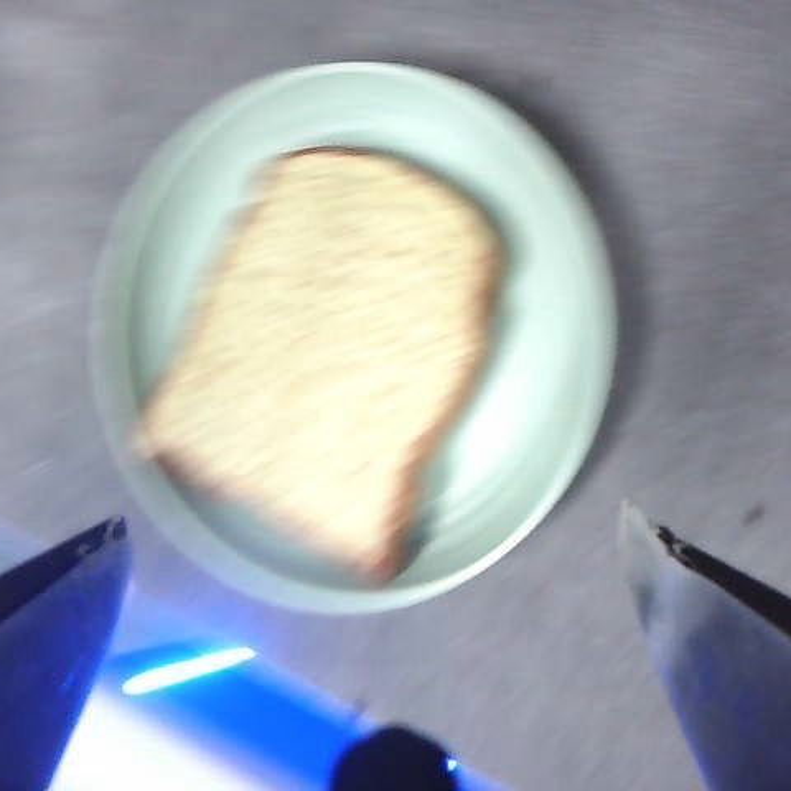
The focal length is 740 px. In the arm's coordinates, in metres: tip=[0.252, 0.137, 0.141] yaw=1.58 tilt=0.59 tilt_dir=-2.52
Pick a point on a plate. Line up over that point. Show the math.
Plate: at (567, 248)
Where the gripper would land: (505, 509)
Error right in the picture ≈ 0.021 m
Error up in the picture ≈ 0.085 m
Picture right, in the arm's axes = (cos(yaw), sin(yaw)) = (cos(1.58), sin(1.58)) = (-0.009, 1.000)
Picture up, in the arm's axes = (-sin(yaw), cos(yaw)) = (-1.000, -0.009)
Move = error right × picture right + error up × picture up = 0.021 × (-0.009, 1.000) + 0.085 × (-1.000, -0.009) = (-0.085, 0.020) m
Target = tip + move = (0.252, 0.137) + (-0.085, 0.020) = (0.167, 0.157) m
Distance to move = √((-0.085)² + 0.020²) = 0.087 m
Lined up before the move (within 0.02 m)? 0.087 ≥ 0.02, so no
